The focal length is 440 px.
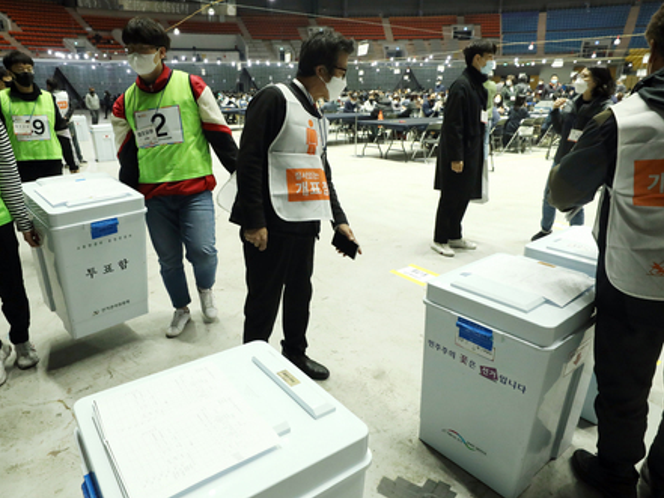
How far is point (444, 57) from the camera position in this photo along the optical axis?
22700mm

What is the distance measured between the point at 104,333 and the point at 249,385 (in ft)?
6.11

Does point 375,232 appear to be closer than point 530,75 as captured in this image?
Yes

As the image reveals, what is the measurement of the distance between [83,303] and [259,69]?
17.3m

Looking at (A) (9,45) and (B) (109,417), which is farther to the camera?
(A) (9,45)

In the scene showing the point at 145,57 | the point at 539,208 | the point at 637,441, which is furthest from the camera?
the point at 539,208

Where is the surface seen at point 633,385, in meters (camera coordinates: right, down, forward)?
(0.84, 0.38, 1.24)

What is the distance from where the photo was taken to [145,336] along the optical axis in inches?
92.6

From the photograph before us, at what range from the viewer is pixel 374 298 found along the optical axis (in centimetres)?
275

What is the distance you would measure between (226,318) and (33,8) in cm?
2223

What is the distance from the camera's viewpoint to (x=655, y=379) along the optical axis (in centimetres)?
204

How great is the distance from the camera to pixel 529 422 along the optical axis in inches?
49.4

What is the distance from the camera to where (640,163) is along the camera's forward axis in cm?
105

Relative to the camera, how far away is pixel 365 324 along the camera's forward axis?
2.45m

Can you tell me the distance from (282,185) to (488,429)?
41.1 inches

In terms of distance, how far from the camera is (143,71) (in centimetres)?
197

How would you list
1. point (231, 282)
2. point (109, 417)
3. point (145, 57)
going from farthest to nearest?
point (231, 282) → point (145, 57) → point (109, 417)

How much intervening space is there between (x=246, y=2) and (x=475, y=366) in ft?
84.9

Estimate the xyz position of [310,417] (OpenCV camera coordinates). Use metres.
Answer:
(-0.04, 0.30, 0.78)

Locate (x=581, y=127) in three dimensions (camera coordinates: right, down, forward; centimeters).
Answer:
(173, -85, 305)

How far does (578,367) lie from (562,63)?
2440cm

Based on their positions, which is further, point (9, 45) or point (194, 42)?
point (194, 42)

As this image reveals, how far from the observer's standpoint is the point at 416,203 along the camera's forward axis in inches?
198
